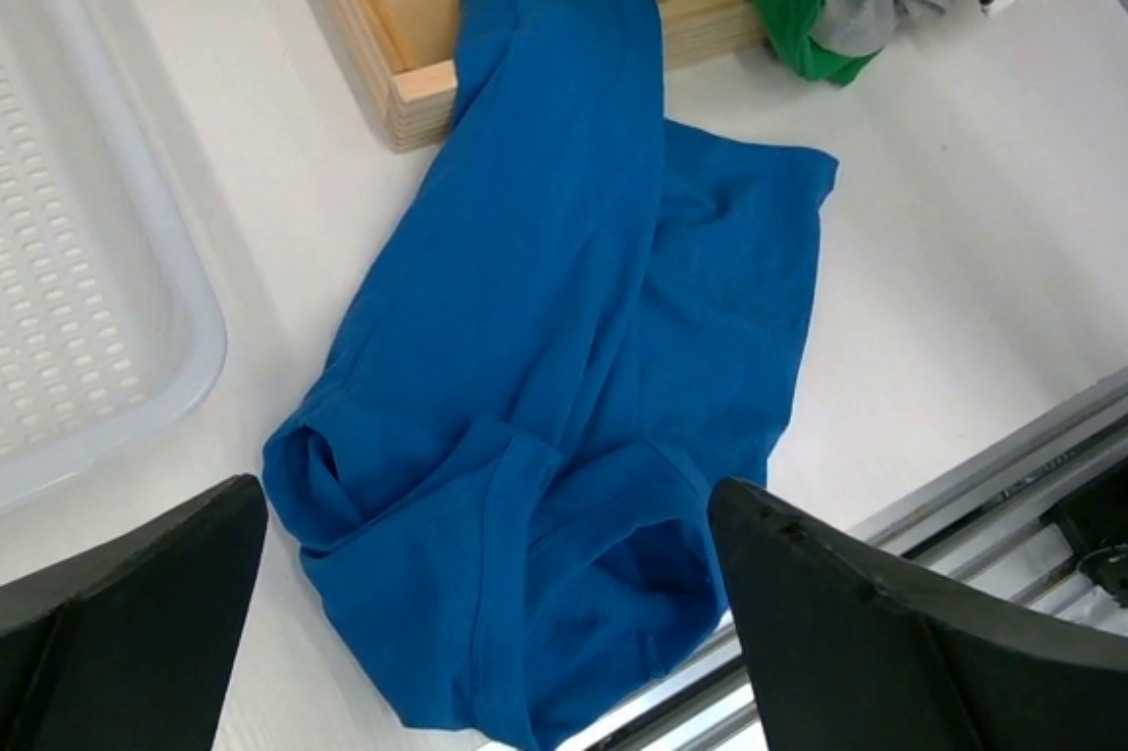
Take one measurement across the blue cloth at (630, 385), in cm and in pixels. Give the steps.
True span ≈ 23.8 cm
Opposite edges: (370, 274), (772, 446)
Apparent span = √((772 − 370)² + (446 − 274)²) = 437 px
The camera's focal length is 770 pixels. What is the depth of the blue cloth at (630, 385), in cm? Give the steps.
Distance = focal length × true span / apparent span = 770 × 23.8 / 437 = 41.9 cm
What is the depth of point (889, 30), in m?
0.491
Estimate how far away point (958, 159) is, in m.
0.524
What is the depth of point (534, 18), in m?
0.409
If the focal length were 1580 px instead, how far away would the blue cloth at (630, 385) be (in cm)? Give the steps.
Distance = focal length × true span / apparent span = 1580 × 23.8 / 437 = 86.1 cm
